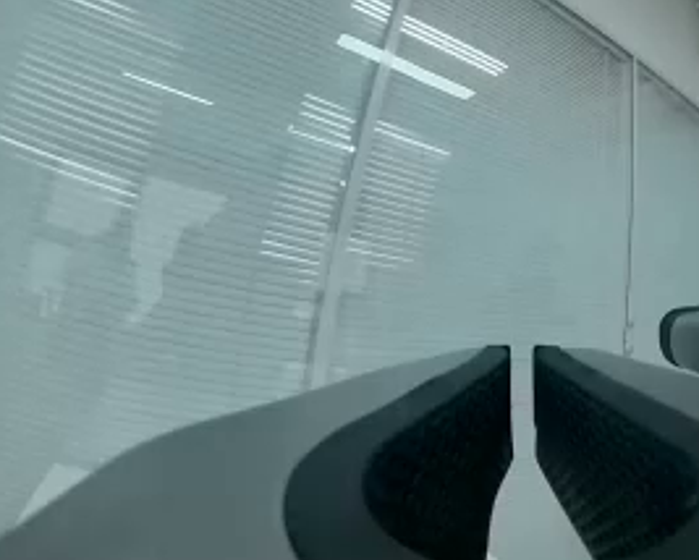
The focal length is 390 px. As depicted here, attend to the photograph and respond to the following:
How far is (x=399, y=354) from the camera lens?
40.38 inches

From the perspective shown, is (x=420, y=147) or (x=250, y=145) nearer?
(x=250, y=145)

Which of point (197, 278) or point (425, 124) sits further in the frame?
point (425, 124)

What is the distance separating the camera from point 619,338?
4.021 feet

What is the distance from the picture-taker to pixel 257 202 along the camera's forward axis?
91.8cm

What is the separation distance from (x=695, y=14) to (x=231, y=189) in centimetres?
253.9

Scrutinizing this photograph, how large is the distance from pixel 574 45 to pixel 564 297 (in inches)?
37.03

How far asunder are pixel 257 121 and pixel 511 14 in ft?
2.946

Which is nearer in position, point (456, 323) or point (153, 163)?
point (153, 163)

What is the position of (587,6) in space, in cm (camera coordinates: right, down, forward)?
(86.8, -105.1, 108.2)

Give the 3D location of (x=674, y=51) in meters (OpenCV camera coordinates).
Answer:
(1.532, -1.072, 1.245)

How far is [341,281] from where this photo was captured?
94.7cm

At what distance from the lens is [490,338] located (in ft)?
3.579

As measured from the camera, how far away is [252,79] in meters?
0.880

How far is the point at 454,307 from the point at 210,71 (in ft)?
2.711

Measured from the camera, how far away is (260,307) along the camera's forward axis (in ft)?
3.089

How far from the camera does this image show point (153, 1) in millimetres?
788

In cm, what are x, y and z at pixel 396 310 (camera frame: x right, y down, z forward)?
(11.3, 7.6, 101.3)

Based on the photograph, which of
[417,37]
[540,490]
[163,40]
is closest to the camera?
[163,40]

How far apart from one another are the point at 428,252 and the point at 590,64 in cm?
99.4

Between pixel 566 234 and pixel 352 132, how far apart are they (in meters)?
0.751

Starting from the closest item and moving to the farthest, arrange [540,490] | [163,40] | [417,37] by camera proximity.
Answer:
[163,40]
[417,37]
[540,490]

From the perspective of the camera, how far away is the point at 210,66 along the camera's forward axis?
0.849m
